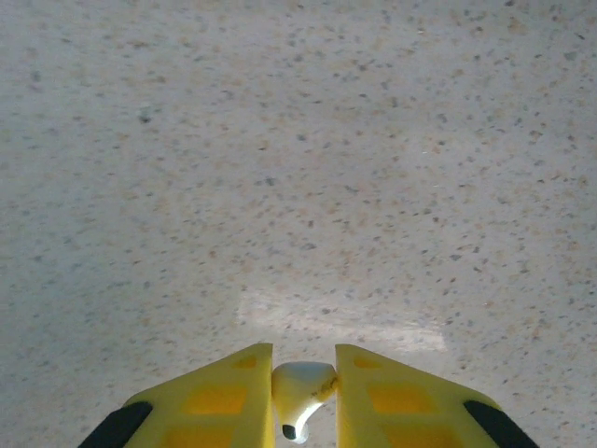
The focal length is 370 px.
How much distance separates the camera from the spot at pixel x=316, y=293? 19.3cm.
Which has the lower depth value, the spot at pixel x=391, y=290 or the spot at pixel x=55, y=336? The spot at pixel x=391, y=290.
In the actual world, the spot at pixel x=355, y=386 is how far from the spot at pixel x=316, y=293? 12.5cm.
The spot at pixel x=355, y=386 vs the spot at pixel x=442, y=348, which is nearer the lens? The spot at pixel x=355, y=386.
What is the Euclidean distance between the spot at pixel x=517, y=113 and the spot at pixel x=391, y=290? 9.8cm.
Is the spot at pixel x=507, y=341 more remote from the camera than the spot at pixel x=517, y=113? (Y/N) Y.
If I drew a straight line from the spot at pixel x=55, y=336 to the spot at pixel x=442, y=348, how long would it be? 23.7cm.
